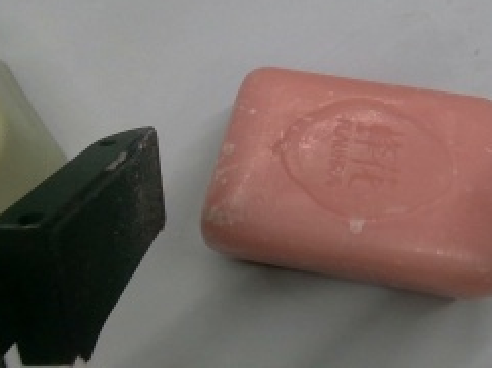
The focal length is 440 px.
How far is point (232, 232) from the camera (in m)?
0.105
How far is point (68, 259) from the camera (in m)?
0.063
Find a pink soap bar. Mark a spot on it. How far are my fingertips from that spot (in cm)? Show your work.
Where the fingertips would meet: pixel (348, 153), depth ≈ 11.4 cm
Pink soap bar: pixel (360, 188), depth ≈ 10.7 cm
Forward = object depth − fingertip depth = 10.7 − 11.4 = -0.7 cm
Right of the fingertips ≈ 0.2 cm
Down from the fingertips ≈ 0.8 cm
Straight-line distance = √(forward² + right² + down²) = √((-0.7)² + 0.2² + 0.8²) = 1.1 cm
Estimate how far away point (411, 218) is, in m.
0.104
